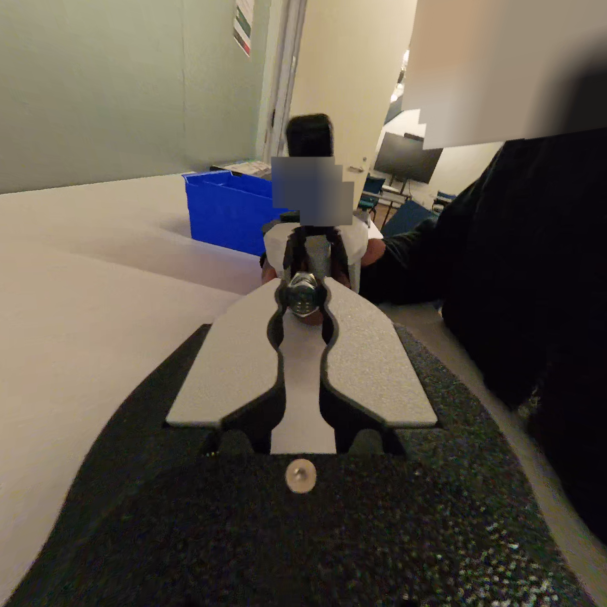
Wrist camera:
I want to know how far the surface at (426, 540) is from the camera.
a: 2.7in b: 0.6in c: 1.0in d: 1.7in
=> d
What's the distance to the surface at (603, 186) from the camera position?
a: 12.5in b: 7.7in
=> b
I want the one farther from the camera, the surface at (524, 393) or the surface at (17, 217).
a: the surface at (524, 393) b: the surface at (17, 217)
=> b
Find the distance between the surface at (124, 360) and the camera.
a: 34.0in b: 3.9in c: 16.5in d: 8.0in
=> d
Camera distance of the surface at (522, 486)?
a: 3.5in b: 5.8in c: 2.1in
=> c
